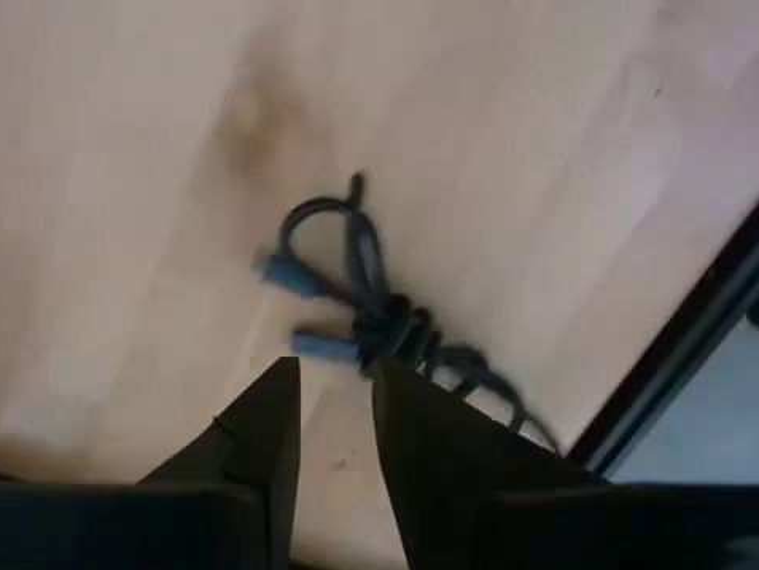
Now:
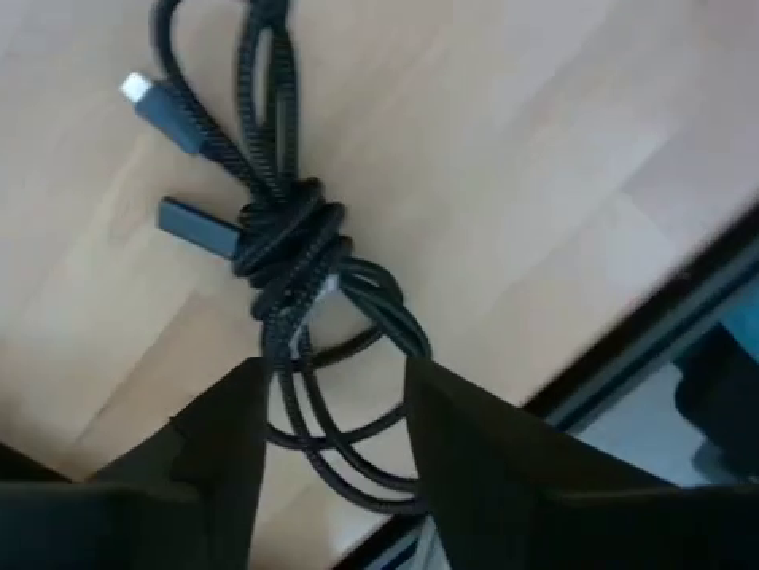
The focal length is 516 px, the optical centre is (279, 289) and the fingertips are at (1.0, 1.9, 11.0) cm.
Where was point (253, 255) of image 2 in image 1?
[371, 360]
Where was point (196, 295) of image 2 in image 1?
[329, 391]
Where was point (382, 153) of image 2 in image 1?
[446, 258]
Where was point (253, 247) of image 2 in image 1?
[370, 356]
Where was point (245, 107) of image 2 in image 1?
[344, 261]
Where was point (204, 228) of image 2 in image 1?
[328, 347]
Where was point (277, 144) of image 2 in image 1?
[368, 276]
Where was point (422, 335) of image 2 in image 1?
[511, 383]
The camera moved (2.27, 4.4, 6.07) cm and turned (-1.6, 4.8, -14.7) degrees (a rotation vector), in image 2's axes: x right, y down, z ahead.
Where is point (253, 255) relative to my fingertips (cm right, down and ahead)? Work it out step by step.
Match in image 1: (371, 360)
Lens distortion: small
Without the rotation = (371, 360) rotated by (1.6, -4.8, 14.7) degrees = (308, 360)
Parallax in y = 360 - 255 = 105 px
Pixels from centre = 360 - 289 = 71 px
Depth = (focal length · move down - pixels from centre · move ahead) / parallax = (516 · 4.4 - 71 · 6.07) / 105 = (2270.4 - 430.97) / 105 = 1839.43 / 105 = 17.5 cm
Right of the camera = (x - centre x) · depth / focal length = (253 - 279) · 17.5 / 516 = -0.9 cm
Down from the camera = (y - centre y) · depth / focal length = (255 - 289) · 17.5 / 516 = -1.2 cm
From the fingertips = (right, down, depth) - fingertips = (-0.9, -1.2, 17.5) - (1.0, 1.9, 11.0) = (-1.9, -3.1, 6.5) cm
Would closing now pinch that exact spot? no
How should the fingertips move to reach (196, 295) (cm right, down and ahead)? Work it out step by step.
Match in image 1: (329, 391)
Lens distortion: small
Without the rotation = (329, 391) rotated by (1.6, -4.8, 14.7) degrees = (261, 380)
Parallax in y = 380 - 295 = 85 px
Pixels from centre = 380 - 289 = 91 px
Depth = (focal length · move down - pixels from centre · move ahead) / parallax = (516 · 4.4 - 91 · 6.07) / 85 = (2270.4 - 552.37) / 85 = 1718.03 / 85 = 20.2 cm
Right of the camera = (x - centre x) · depth / focal length = (196 - 279) · 20.2 / 516 = -3.2 cm
Down from the camera = (y - centre y) · depth / focal length = (295 - 289) · 20.2 / 516 = 0.2 cm
From the fingertips = (right, down, depth) - fingertips = (-3.2, 0.2, 20.2) - (1.0, 1.9, 11.0) = (-4.2, -1.7, 9.2) cm
Would closing now pinch that exact spot? no
